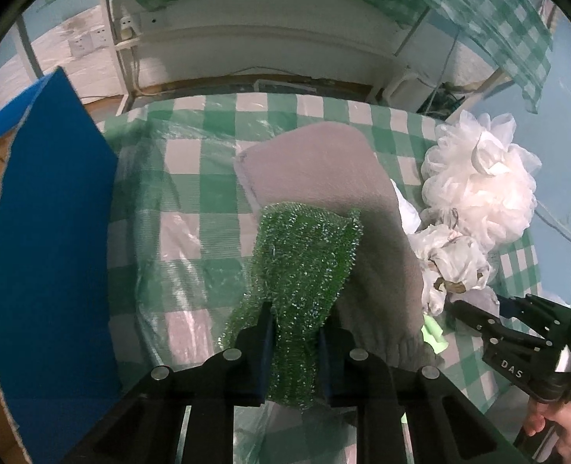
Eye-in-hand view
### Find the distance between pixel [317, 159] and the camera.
16.6 centimeters.

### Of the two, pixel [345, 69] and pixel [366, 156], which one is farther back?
Pixel [345, 69].

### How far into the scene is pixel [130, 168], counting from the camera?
16.0 centimeters.

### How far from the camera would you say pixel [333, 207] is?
14.8 centimeters.

